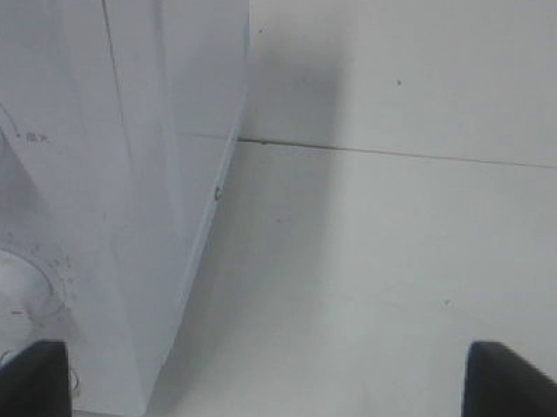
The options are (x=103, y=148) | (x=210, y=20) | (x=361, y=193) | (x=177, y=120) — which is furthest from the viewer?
(x=361, y=193)

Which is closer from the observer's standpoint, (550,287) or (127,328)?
(127,328)

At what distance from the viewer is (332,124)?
54.5 cm

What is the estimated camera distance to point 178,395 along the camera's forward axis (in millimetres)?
361

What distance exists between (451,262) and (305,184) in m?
0.116

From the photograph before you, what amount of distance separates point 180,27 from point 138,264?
0.362 ft

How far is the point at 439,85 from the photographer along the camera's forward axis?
0.590m

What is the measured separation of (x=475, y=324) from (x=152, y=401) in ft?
0.615

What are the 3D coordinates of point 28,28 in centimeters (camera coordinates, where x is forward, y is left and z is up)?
(19.6, 7.0, 5.1)

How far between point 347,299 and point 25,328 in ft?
0.668

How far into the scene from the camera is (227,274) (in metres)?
0.425

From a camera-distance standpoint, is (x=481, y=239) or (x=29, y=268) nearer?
(x=29, y=268)

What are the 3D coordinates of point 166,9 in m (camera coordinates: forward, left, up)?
(0.290, 0.047, 0.083)

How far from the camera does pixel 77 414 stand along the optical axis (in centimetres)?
35.1

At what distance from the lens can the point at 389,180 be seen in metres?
0.500

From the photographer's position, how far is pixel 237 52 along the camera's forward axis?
473 millimetres

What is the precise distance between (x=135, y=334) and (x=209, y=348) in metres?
0.093

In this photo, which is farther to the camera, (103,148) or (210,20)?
(210,20)

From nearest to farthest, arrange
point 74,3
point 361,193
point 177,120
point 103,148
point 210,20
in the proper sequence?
1. point 74,3
2. point 103,148
3. point 177,120
4. point 210,20
5. point 361,193

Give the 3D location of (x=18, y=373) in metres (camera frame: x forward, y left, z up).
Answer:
(0.100, 0.037, -0.024)

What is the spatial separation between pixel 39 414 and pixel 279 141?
437mm

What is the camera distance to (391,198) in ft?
1.591

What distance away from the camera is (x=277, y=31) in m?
0.652
